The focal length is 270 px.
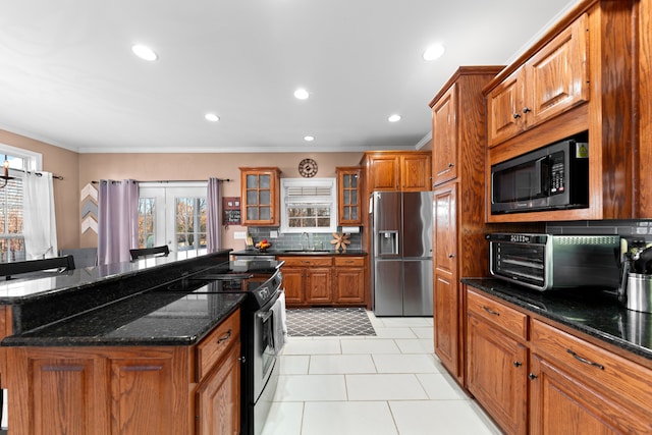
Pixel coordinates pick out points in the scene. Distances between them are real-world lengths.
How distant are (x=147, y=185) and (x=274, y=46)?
158 inches

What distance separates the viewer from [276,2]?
67.6 inches

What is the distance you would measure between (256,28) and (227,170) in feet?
10.7

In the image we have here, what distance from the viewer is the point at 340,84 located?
273 cm

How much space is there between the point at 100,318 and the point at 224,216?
152 inches

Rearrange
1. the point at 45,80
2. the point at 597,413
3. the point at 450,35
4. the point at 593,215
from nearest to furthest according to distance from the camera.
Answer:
the point at 597,413, the point at 593,215, the point at 450,35, the point at 45,80

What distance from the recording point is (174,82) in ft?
8.73

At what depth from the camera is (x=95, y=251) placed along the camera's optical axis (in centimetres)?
465

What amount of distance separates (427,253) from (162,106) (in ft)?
12.7

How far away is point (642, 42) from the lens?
3.96ft

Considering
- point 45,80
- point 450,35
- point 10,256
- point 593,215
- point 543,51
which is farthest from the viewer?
point 10,256

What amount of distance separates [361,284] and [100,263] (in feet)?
14.6

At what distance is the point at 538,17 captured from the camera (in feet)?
6.13

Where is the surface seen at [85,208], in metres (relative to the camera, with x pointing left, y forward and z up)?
(4.28, 4.85, 0.16)

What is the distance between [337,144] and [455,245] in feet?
10.3

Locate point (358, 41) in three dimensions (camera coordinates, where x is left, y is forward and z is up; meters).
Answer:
(-0.24, 2.08, 1.35)

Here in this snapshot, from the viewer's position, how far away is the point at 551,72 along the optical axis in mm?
1467

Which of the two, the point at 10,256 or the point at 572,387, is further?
the point at 10,256

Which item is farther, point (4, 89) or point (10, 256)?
point (10, 256)

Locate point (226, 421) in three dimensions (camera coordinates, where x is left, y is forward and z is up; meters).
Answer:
(0.48, 1.31, -0.98)

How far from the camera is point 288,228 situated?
4891 mm

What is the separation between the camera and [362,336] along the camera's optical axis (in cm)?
319

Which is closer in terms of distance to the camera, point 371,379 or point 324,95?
point 371,379
